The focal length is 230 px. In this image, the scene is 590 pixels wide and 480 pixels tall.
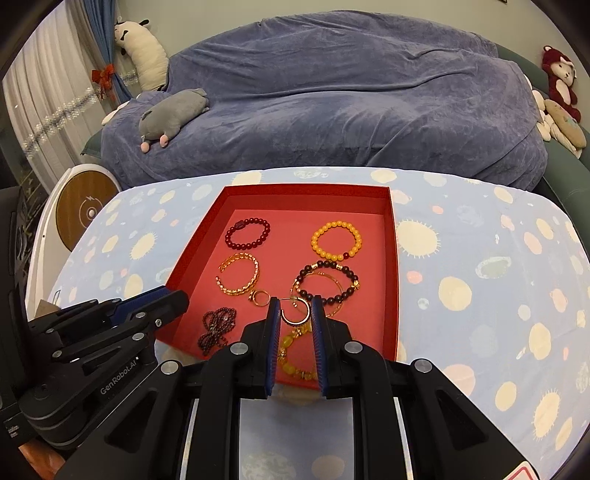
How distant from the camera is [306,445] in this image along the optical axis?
0.494ft

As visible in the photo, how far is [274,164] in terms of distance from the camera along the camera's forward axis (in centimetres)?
82.0

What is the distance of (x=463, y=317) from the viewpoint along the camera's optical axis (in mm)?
196

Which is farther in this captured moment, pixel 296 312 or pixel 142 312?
pixel 296 312

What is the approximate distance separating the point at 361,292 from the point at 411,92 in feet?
3.502

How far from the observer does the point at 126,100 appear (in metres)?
1.041

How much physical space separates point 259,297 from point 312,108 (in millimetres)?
777

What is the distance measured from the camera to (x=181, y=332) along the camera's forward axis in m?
0.240

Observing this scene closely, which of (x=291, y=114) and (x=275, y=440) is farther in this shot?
(x=291, y=114)

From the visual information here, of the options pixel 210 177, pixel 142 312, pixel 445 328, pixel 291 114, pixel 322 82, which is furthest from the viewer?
pixel 322 82

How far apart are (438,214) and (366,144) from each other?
0.518 m

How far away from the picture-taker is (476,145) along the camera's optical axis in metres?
0.589

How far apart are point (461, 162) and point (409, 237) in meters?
0.668

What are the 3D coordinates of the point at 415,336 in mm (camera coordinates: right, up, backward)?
(121, -90, -199)

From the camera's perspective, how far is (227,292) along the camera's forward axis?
0.265 metres

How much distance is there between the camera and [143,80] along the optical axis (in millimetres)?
1091

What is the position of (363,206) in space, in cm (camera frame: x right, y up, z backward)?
(9.3, 5.7, -30.5)
